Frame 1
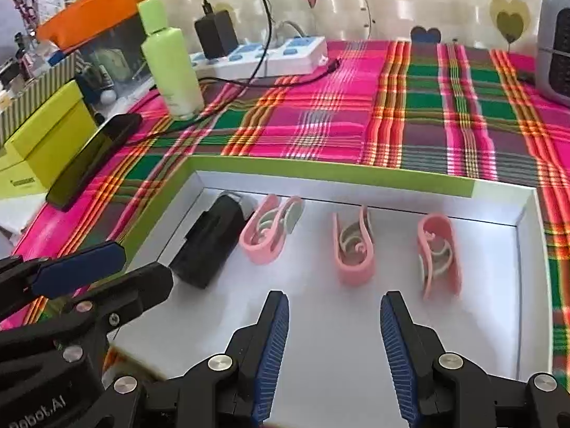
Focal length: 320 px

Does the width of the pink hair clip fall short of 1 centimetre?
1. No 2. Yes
1
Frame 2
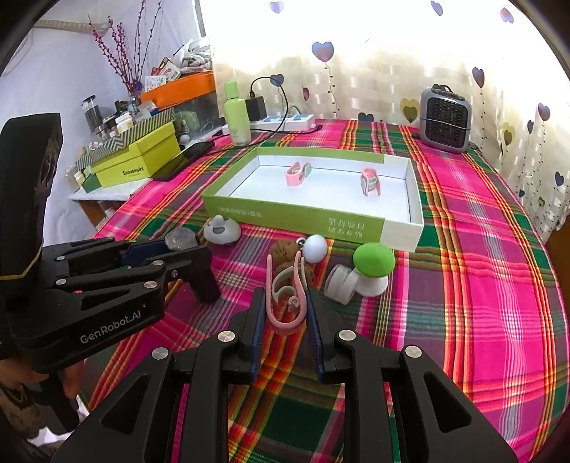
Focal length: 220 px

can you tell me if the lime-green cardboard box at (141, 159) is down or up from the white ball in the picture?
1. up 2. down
1
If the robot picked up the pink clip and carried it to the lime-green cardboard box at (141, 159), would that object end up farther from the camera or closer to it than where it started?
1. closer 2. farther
2
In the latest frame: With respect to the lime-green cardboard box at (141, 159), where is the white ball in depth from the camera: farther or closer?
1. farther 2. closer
2
